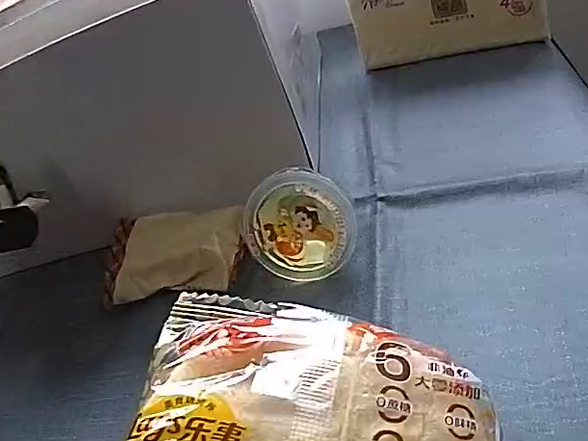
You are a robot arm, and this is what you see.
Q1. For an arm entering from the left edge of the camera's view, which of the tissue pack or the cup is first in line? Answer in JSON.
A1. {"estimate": "the cup"}

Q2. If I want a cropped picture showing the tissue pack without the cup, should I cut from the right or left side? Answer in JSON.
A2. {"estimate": "left"}

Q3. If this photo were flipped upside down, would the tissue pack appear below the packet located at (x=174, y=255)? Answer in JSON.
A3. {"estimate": "yes"}

